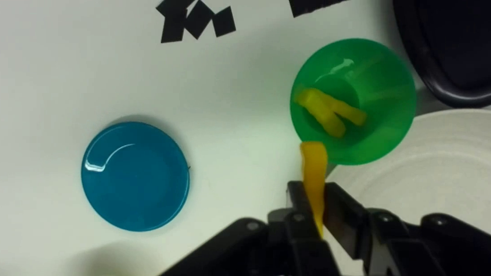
> The black tray near (471, 48) — depth? [centimetres] Digits only.
26.5
> Not the length, the width: how wide is the blue round dish near (134, 176)? [centimetres] Digits only.
9.9
> At what distance from the camera does the blue round dish near (134, 176) appear? [centimetres] Digits only.
29.5
> How far away from the viewer does the round off-white plate near (458, 174) sit? [centimetres] Digits only.
28.0
> At what distance from the camera does the thin yellow strip near (313, 162) appear? [centimetres] Digits only.
16.5
